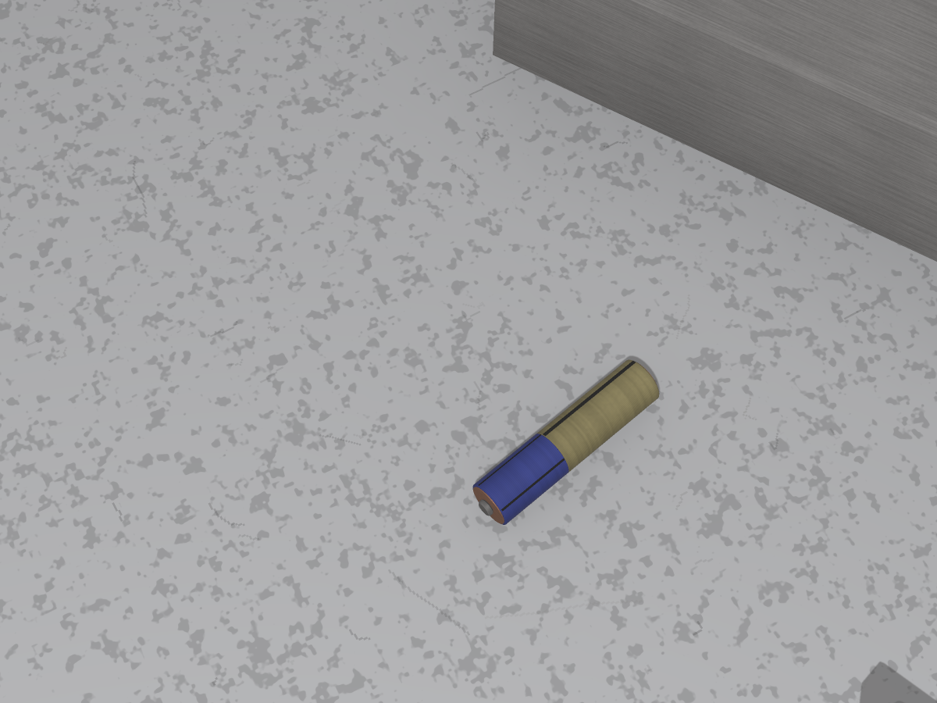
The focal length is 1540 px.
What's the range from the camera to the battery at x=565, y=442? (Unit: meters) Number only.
0.317
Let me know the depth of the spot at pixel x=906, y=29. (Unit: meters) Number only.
0.373
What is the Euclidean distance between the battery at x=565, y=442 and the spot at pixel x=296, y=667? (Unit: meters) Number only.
0.071
